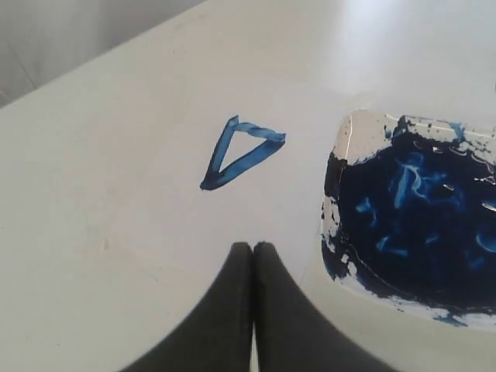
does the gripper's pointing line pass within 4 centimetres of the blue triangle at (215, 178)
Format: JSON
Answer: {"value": false}
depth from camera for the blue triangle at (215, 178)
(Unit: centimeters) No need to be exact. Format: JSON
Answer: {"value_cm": 45}
